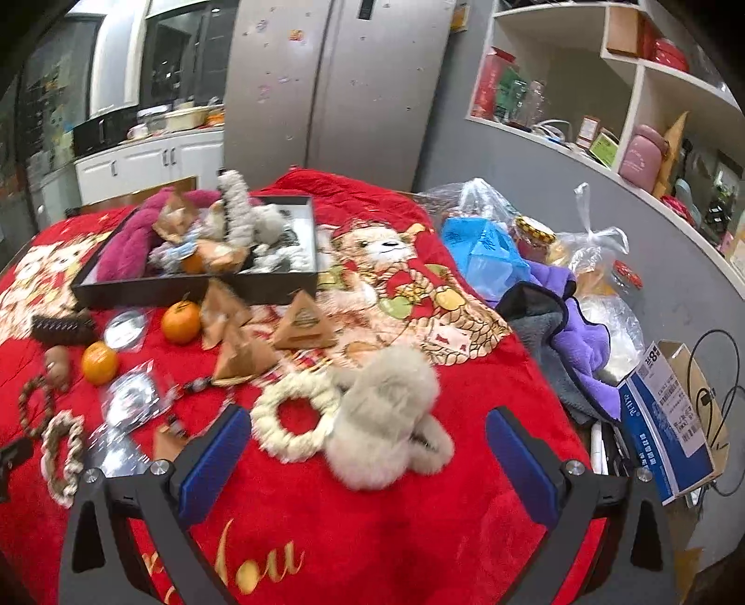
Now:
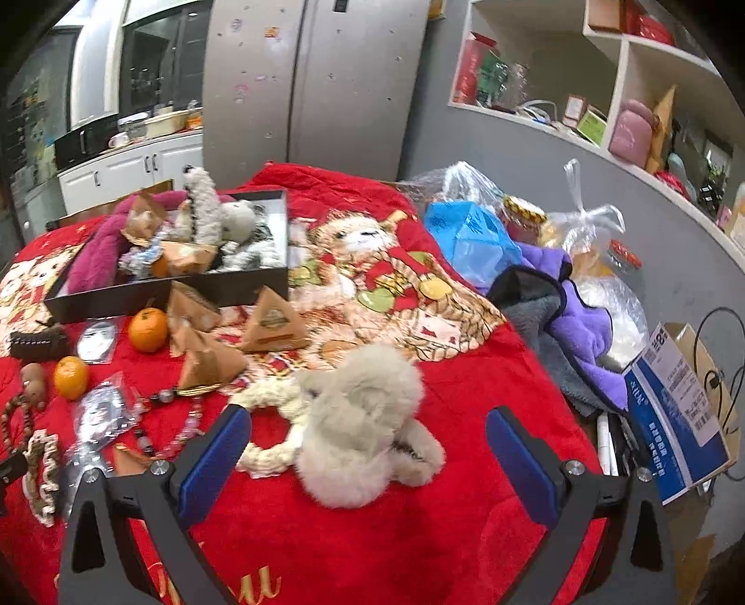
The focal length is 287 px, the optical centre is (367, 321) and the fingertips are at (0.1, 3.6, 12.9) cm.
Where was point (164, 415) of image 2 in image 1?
[197, 403]
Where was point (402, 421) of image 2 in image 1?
[420, 415]
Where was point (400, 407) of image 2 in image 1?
[419, 402]
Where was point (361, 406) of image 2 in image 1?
[388, 399]
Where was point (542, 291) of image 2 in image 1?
[547, 307]
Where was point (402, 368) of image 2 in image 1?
[421, 369]
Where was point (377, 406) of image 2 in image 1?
[402, 399]
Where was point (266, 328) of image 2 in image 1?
[298, 328]
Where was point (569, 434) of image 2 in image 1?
[566, 439]
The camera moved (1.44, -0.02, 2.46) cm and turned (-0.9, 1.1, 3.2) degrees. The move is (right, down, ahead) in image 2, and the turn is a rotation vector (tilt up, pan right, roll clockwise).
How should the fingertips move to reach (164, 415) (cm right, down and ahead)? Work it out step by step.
In image 1: (197, 403)
Lens distortion: too large to triangulate
Estimated depth ≈ 15.9 cm
Right of the camera ≈ -14.5 cm
Down from the camera ≈ 6.7 cm
From the fingertips = (right, down, depth) − fingertips = (-14.5, 6.7, 15.9) − (0.1, 3.6, 12.9) = (-14.6, 3.1, 3.0) cm
Between the fingers? no
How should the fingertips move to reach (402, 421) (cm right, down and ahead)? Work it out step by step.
In image 1: (420, 415)
Lens distortion: too large to triangulate
Estimated depth ≈ 14.1 cm
Right of the camera ≈ 1.8 cm
Down from the camera ≈ 5.2 cm
From the fingertips = (right, down, depth) − fingertips = (1.8, 5.2, 14.1) − (0.1, 3.6, 12.9) = (1.7, 1.6, 1.2) cm
Between the fingers? maybe
